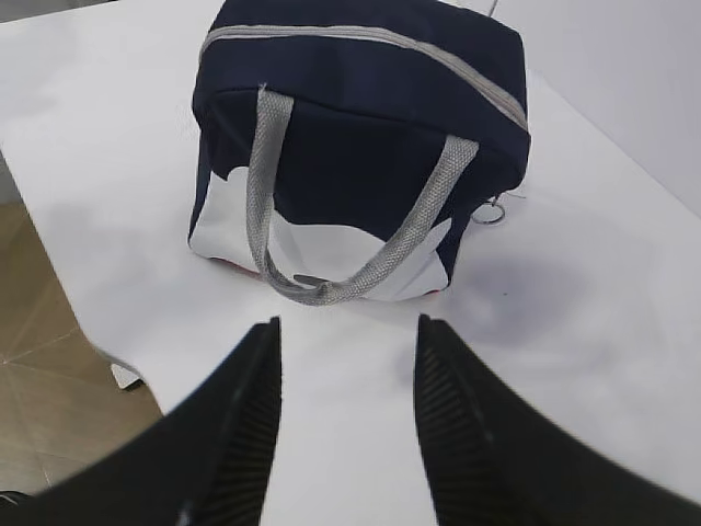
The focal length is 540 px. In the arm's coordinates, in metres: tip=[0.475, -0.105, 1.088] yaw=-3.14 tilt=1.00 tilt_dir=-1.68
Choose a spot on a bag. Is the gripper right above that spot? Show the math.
Bag: pixel (351, 258)
Going straight down, the gripper lands at: (265, 511)
Error right in the picture ≈ 0.046 m
Error up in the picture ≈ 0.156 m
Picture right, in the arm's axes = (cos(yaw), sin(yaw)) = (cos(-3.14), sin(-3.14)) = (-1.000, -0.002)
Picture up, in the arm's axes = (-sin(yaw), cos(yaw)) = (0.002, -1.000)
Move = error right × picture right + error up × picture up = 0.046 × (-1.000, -0.002) + 0.156 × (0.002, -1.000) = (-0.046, -0.156) m
New position = tip + move = (0.475, -0.105) + (-0.046, -0.156) = (0.429, -0.261) m
Distance to move = √((-0.046)² + (-0.156)²) = 0.163 m
Lined up (within 0.02 m)? 0.163 ≥ 0.02, so no
